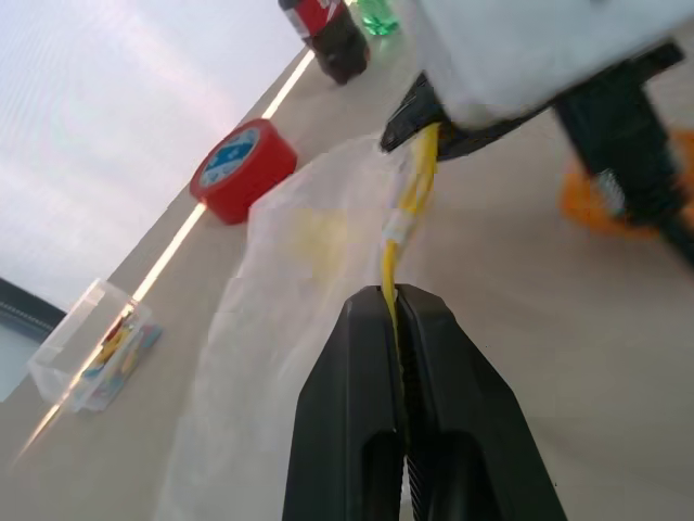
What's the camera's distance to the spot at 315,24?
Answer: 17.9 inches, roughly.
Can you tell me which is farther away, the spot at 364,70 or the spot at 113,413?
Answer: the spot at 364,70
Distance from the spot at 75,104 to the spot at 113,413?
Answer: Straight line: 20.3 inches.
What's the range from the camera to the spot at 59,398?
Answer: Approximately 15.2 inches.
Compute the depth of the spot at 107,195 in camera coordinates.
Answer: The spot at 107,195 sits about 28.3 inches away.
